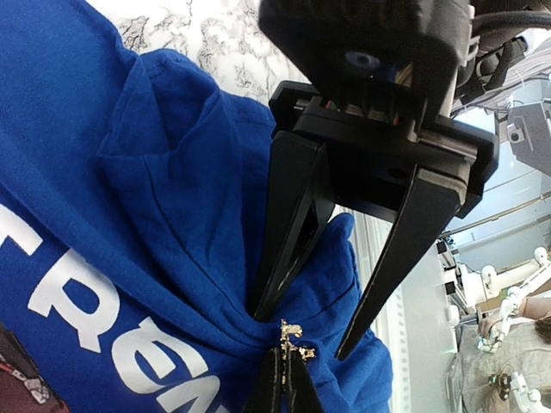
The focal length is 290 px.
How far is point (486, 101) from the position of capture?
0.510 m

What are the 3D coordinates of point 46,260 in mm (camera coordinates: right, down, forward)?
(-73, 15, 69)

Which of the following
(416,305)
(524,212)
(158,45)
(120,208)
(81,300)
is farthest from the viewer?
(524,212)

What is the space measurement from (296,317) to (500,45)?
16.5 centimetres

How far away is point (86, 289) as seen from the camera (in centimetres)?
7.7

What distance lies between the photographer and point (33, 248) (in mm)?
67

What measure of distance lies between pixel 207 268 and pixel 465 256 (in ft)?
15.883

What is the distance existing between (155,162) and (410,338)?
32.9 centimetres

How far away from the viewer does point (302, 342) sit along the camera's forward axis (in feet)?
0.368

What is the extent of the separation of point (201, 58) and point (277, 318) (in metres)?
0.166

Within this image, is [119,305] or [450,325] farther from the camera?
[450,325]

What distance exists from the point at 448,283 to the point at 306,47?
0.701 meters

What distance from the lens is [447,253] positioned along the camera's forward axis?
0.669m

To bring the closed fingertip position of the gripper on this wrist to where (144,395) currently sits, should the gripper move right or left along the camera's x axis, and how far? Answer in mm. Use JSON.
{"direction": "left", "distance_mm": 46}

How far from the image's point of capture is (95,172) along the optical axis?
0.298ft

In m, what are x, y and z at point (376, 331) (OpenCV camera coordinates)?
(0.084, 0.105, 0.232)

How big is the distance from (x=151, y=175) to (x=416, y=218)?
0.306 ft

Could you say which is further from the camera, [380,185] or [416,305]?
[416,305]

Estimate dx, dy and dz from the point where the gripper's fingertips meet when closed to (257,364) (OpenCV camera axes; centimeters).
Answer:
(-1.1, 1.2, 1.9)

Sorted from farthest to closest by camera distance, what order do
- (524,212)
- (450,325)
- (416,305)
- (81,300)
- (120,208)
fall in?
(524,212), (450,325), (416,305), (120,208), (81,300)

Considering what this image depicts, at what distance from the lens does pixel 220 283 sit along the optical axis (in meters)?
0.103

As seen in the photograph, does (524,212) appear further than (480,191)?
Yes

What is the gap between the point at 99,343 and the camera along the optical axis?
73 millimetres

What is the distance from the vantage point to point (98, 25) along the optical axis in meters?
0.105

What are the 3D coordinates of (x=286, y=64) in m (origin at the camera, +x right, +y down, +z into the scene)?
(0.006, -0.157, 0.282)

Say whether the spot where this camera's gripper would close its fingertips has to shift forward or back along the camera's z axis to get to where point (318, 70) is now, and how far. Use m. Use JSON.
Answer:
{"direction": "back", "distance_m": 0.018}

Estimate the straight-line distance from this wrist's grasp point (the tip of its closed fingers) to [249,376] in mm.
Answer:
27
